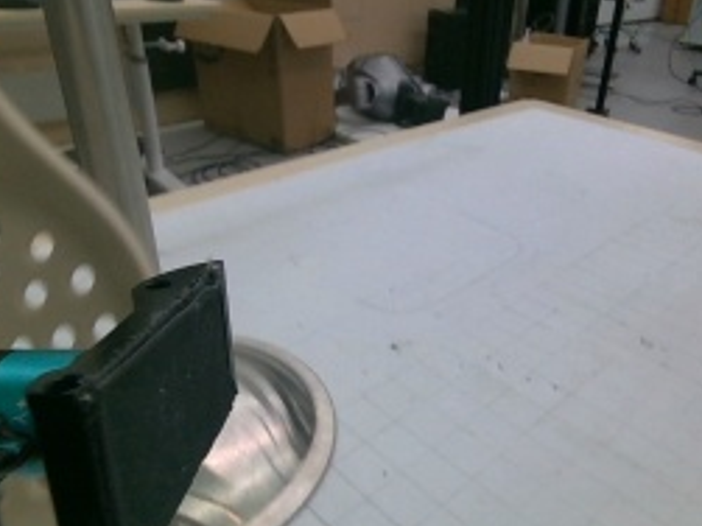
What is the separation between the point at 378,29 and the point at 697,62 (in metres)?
2.42

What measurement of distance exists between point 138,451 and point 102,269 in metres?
0.12

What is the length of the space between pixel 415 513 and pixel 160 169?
2004 mm

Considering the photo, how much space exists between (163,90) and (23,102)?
2.869 feet

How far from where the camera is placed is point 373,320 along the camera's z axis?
360 mm

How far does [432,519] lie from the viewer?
239 mm

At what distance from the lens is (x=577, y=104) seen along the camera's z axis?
3.17 metres

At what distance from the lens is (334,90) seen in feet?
8.25

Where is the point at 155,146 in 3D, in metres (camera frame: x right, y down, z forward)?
(-0.625, -0.377, 2.049)

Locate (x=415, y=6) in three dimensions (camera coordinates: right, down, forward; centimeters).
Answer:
(36.8, -143.1, 337.3)

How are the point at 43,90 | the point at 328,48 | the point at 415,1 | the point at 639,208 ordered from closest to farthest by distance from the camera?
the point at 639,208
the point at 43,90
the point at 328,48
the point at 415,1

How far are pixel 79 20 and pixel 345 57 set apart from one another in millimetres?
3148

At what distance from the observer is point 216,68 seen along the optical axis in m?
2.54

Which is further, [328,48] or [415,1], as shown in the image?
[415,1]

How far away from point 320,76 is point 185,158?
2.002 feet

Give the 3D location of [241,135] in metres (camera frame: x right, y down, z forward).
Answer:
(-0.444, -0.531, 2.599)

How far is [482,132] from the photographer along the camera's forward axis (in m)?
0.68

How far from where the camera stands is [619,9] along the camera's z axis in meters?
1.74

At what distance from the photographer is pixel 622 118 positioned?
121.61 inches

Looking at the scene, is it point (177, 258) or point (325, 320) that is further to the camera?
point (177, 258)

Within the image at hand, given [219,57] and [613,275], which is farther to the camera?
[219,57]

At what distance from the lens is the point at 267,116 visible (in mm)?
2445

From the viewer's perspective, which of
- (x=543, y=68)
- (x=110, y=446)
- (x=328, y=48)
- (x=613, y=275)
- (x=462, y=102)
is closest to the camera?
(x=110, y=446)
